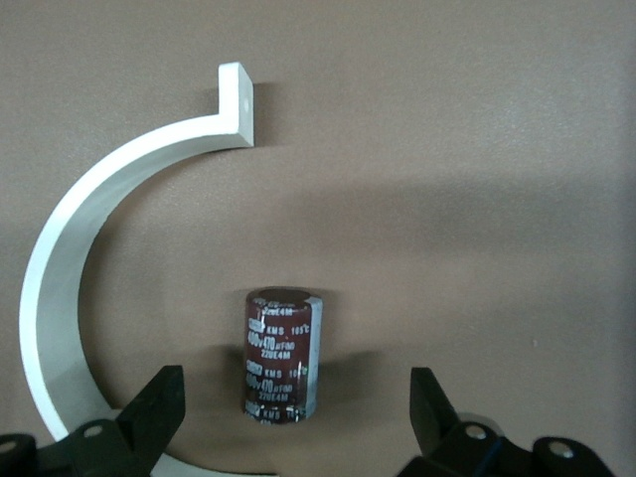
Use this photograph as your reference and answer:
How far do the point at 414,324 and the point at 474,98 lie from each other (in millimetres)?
97

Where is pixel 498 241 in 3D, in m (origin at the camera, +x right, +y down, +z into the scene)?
(0.075, 0.000, 0.163)

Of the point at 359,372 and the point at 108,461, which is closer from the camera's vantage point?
the point at 108,461

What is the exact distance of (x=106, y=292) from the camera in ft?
0.541

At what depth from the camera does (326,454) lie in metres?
0.175

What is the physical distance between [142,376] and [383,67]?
16.7cm

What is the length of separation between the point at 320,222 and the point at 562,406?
138mm

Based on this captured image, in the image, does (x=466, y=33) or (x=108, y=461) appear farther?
(x=466, y=33)

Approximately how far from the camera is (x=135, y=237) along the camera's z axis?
6.37 inches

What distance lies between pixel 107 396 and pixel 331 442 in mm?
103

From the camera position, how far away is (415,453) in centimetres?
17.5

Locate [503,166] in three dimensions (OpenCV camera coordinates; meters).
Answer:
(0.076, -0.032, 0.159)

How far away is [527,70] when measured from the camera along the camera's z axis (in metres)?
0.154

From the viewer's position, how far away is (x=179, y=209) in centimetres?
16.0

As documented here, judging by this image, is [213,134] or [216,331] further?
[216,331]

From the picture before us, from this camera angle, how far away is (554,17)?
0.152 m

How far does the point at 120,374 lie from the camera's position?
17.0cm

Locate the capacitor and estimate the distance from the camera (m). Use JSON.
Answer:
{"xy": [282, 355], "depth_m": 0.141}
